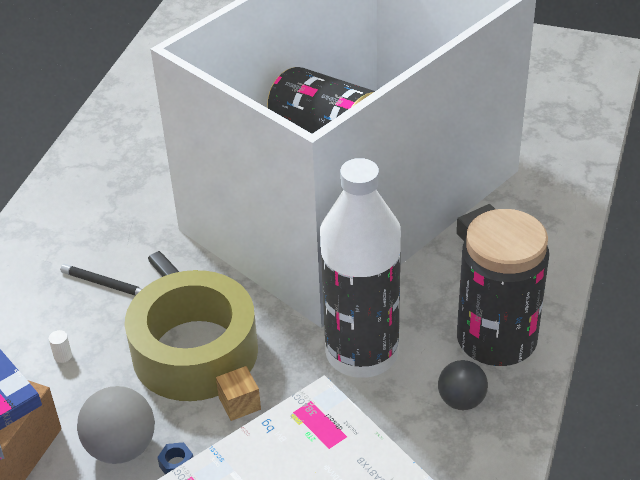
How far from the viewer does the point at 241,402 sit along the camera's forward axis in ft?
3.356

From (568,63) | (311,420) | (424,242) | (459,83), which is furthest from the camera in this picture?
(568,63)

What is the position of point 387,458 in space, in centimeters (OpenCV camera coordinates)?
(5.5, 17.7, 96.8)

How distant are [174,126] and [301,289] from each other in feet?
0.626

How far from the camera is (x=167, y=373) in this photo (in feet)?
3.373

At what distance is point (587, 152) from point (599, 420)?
34.14 inches

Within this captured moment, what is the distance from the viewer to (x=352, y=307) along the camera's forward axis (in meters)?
1.002

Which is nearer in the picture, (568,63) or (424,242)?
(424,242)

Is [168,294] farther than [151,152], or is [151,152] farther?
[151,152]

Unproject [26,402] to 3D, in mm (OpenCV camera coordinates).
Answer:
(-237, 131, 965)

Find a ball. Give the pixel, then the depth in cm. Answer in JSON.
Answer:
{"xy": [462, 385], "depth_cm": 100.5}

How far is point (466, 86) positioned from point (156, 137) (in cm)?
38.9

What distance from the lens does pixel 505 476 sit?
3.222 feet

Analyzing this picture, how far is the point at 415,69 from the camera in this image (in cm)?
102.4

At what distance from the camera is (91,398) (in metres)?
0.983

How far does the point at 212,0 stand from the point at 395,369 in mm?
651

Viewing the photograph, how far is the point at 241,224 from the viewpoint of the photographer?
1112mm

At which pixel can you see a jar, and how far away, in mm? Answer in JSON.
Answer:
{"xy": [502, 287], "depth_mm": 992}

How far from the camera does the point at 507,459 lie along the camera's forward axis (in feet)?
3.262
